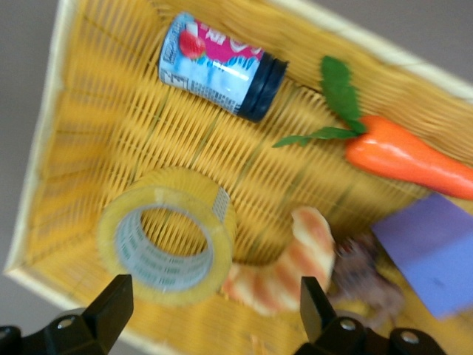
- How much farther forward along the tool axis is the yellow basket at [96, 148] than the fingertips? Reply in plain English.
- The forward offset of the yellow basket at [96, 148] from the gripper's fingertips along the tool axis is 95 millimeters.
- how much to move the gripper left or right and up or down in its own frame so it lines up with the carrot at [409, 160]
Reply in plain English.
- The alignment correction needed for the carrot at [409, 160] in the tool frame is 139 millimeters to the right and 68 millimeters up.
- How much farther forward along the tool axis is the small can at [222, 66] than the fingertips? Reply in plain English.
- The forward offset of the small can at [222, 66] from the gripper's fingertips along the tool axis is 36 millimeters.
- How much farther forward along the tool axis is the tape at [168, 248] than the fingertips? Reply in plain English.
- The forward offset of the tape at [168, 248] from the gripper's fingertips along the tool axis is 123 millimeters.
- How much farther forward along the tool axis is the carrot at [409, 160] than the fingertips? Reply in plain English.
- The forward offset of the carrot at [409, 160] from the gripper's fingertips along the tool axis is 54 millimeters.
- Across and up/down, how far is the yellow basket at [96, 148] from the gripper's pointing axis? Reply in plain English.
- The in-plane displacement from the gripper axis to the yellow basket at [96, 148] amounts to 112 millimeters to the left and 76 millimeters up.
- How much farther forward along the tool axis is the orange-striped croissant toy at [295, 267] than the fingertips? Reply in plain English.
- The forward offset of the orange-striped croissant toy at [295, 267] from the gripper's fingertips along the tool axis is 83 millimeters.
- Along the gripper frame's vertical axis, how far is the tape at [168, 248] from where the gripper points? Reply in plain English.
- In the end effector's frame, the vertical correction needed to align with the tape at [168, 248] is 25 millimeters down.
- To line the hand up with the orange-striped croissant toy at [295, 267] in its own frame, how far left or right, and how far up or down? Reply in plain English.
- The sideways and vertical offset from the gripper's axis to the orange-striped croissant toy at [295, 267] is 62 millimeters to the right and 28 millimeters down.
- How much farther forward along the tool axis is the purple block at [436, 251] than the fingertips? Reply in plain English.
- The forward offset of the purple block at [436, 251] from the gripper's fingertips along the tool axis is 35 millimeters.
